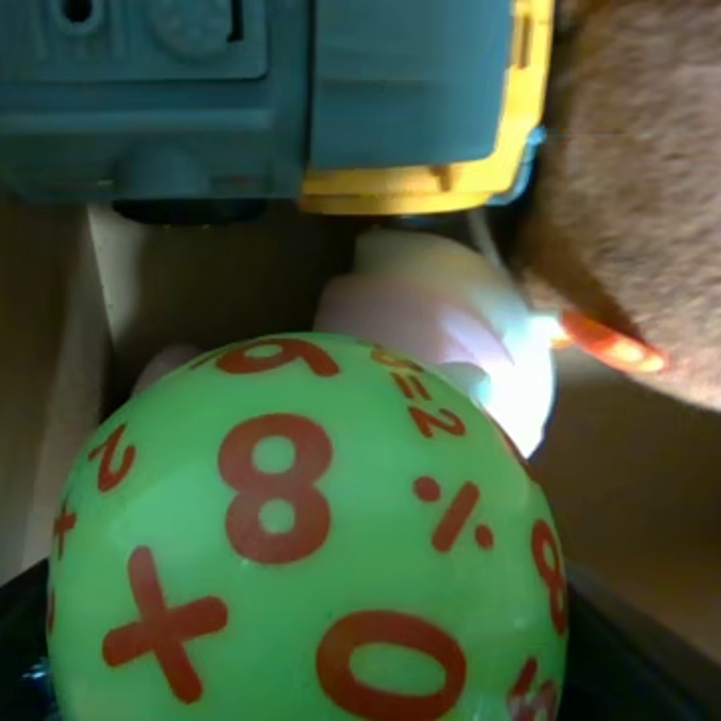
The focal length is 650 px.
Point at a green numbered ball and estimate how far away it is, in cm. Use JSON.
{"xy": [305, 551], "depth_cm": 6.3}
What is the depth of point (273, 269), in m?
0.164
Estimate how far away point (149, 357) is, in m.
0.169
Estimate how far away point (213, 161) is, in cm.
9.6
